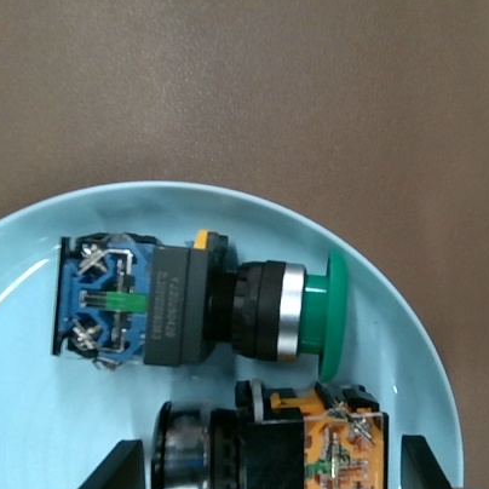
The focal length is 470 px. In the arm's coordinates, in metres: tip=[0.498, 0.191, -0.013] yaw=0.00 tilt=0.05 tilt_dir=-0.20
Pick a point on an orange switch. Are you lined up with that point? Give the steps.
Orange switch: at (276, 462)
Going straight down, the gripper lands at: (274, 450)
Offset right in the picture: about 0.002 m
Offset up in the picture: about 0.012 m (measured parallel to the ground, though from here the point appears below the landing spot)
Picture right, in the arm's axes = (cos(yaw), sin(yaw)) = (cos(0.00), sin(0.00)) = (1.000, 0.000)
Picture up, in the arm's axes = (-sin(yaw), cos(yaw)) = (0.000, 1.000)
Move = offset right * picture right + offset up * picture up = 0.002 * (1.000, 0.000) + 0.012 * (0.000, 1.000) = (0.002, 0.012) m
Goal = tip + move = (0.498, 0.191) + (0.002, 0.012) = (0.500, 0.203) m
Length of the move = sqrt(0.002^2 + 0.012^2) = 0.012 m
Lined up (within 0.02 m)? 0.012 < 0.02, so yes
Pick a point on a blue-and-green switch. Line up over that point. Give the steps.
Blue-and-green switch: at (197, 308)
Going straight down, the gripper lands at: (274, 450)
Offset right in the picture: about -0.018 m
Offset up in the picture: about 0.057 m
Picture right, in the arm's axes = (cos(yaw), sin(yaw)) = (cos(0.00), sin(0.00)) = (1.000, 0.000)
Picture up, in the arm's axes = (-sin(yaw), cos(yaw)) = (0.000, 1.000)
Move = offset right * picture right + offset up * picture up = -0.018 * (1.000, 0.000) + 0.057 * (0.000, 1.000) = (-0.018, 0.057) m
Goal = tip + move = (0.498, 0.191) + (-0.018, 0.057) = (0.480, 0.248) m
Length of the move = sqrt((-0.018)^2 + 0.057^2) = 0.060 m
Lined up before the move (within 0.02 m)? 0.060 >= 0.02, so no
